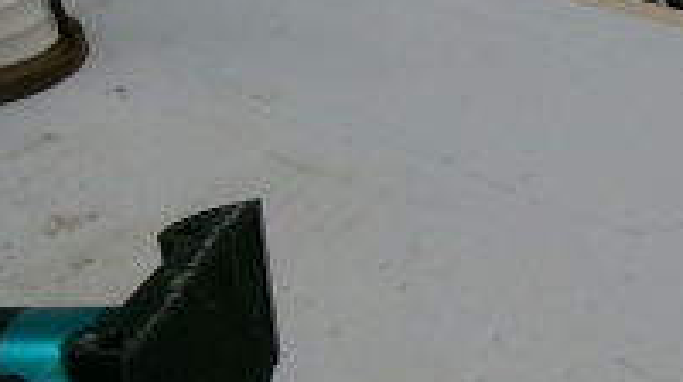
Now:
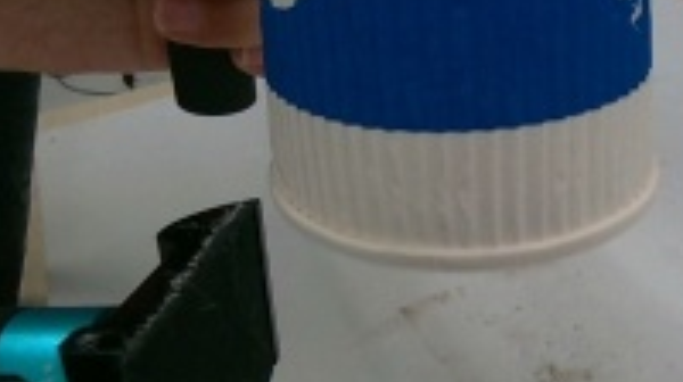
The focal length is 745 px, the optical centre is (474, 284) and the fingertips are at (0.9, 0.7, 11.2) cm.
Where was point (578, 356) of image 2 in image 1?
[85, 203]
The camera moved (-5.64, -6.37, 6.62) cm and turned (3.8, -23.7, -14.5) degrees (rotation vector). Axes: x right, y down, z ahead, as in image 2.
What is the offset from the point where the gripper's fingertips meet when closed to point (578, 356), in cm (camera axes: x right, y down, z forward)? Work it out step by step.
Same point in image 1: (85, 203)
Lens distortion: small
Corrected for the turn = (85, 203) rotated by (-3.8, 23.7, 14.5) degrees = (444, 211)
Parallax in y = 211 - 356 = -145 px
Pixels from centre = 211 - 284 = -73 px
Depth = (focal length * move down - pixels from centre * move ahead) / parallax = (745 * (-6.37) - (-73) * 6.62) / (-145) = (-4745.65 - (-483.26)) / (-145) = -4262.39 / (-145) = 29.4 cm
Right of the camera = (x - centre x) * depth / focal length = (578 - 474) * 29.4 / 745 = 4.1 cm
Down from the camera = (y - centre y) * depth / focal length = (356 - 284) * 29.4 / 745 = 2.8 cm
Offset = (right, down, depth) - fingertips = (4.1, 2.8, 29.4) - (0.9, 0.7, 11.2) = (3.2, 2.1, 18.2) cm
Between the fingers? no
